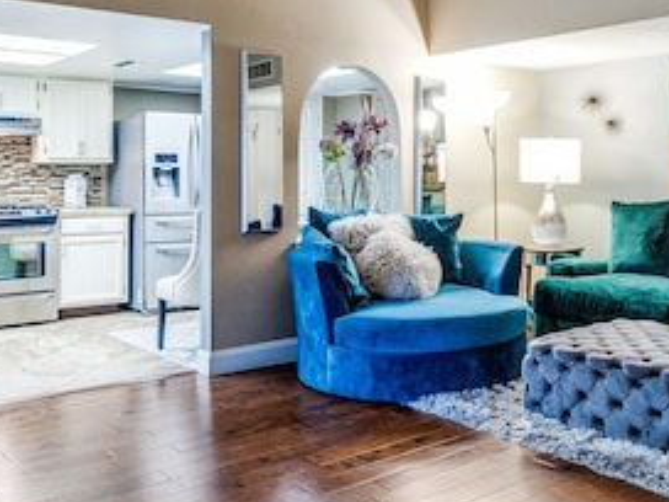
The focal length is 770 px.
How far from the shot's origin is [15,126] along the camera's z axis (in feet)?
21.9

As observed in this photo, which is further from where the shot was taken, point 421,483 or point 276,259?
point 276,259

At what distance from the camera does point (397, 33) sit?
217 inches

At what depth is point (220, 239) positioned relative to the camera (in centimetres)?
483

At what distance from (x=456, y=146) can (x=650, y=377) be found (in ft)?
9.94

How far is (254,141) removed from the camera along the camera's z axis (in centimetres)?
487

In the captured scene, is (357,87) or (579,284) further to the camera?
(357,87)

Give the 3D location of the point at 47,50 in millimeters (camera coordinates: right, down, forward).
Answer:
(-2078, -1473, 5646)

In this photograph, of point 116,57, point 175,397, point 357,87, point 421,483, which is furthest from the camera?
point 357,87

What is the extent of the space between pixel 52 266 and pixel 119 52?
6.57 ft

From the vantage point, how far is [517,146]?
6284mm

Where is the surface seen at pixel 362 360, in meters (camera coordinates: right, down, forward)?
(0.16, 0.58, 4.23)

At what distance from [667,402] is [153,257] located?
4862 mm

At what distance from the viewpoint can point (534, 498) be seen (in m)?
2.93

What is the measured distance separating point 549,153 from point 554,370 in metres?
2.35

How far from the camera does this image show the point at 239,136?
484 centimetres

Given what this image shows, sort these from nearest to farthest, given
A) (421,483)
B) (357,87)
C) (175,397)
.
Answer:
(421,483) < (175,397) < (357,87)

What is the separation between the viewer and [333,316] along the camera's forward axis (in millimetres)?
4336

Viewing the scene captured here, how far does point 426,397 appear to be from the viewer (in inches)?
165

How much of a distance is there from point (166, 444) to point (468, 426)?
4.63ft

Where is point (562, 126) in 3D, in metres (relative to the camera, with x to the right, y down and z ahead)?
(1.89, -1.04, 6.25)

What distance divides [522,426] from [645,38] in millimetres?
2724
